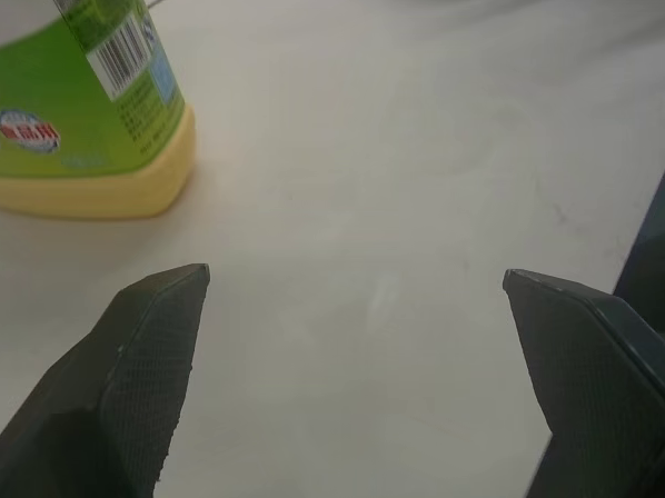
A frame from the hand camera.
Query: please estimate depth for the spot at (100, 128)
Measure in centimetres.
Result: 16.6 centimetres
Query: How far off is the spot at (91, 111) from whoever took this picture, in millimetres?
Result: 160 millimetres
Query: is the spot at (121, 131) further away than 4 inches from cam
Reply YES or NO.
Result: YES
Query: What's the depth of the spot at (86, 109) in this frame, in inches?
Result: 6.3 inches
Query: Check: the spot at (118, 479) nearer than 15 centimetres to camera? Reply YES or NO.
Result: YES
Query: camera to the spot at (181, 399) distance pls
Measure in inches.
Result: 3.2 inches
